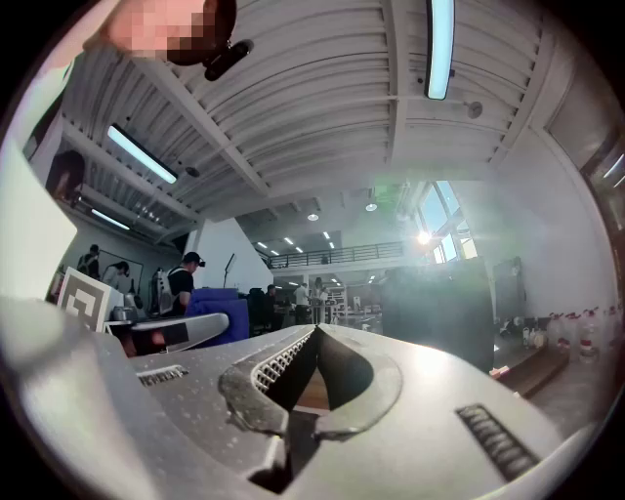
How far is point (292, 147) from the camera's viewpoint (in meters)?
1.67

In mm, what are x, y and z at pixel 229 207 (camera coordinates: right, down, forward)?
(-1535, -771, 2355)

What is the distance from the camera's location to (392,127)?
1.25 m

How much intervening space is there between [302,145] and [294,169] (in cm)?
39.4

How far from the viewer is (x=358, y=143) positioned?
1579 millimetres

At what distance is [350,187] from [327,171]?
0.40 metres

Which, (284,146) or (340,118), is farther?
(284,146)

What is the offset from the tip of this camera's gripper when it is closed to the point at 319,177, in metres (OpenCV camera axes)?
(0.073, -1.110, 1.881)

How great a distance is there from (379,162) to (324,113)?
1.01 m

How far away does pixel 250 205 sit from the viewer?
2.29m

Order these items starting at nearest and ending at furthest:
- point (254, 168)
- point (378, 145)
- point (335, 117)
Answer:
1. point (335, 117)
2. point (378, 145)
3. point (254, 168)

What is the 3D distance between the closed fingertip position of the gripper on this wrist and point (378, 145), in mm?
2194

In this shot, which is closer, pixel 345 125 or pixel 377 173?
pixel 345 125

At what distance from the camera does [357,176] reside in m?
1.86

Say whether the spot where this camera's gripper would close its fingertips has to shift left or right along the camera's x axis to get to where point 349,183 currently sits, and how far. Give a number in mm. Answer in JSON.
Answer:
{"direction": "right", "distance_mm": 476}

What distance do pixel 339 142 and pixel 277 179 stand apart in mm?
1064

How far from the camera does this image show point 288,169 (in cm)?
197.0

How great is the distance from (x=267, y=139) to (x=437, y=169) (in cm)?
237.0

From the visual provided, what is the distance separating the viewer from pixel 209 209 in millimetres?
2497

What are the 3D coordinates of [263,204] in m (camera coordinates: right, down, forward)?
(-0.858, -0.762, 2.297)

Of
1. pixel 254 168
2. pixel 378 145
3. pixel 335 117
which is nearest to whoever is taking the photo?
pixel 335 117

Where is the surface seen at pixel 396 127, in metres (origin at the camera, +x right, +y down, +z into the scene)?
(0.867, -1.311, 1.174)

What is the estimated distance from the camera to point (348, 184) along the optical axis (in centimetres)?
192.9

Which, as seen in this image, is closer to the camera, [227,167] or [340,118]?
[340,118]

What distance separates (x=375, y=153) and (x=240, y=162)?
1.82 m

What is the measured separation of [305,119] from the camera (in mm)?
1326
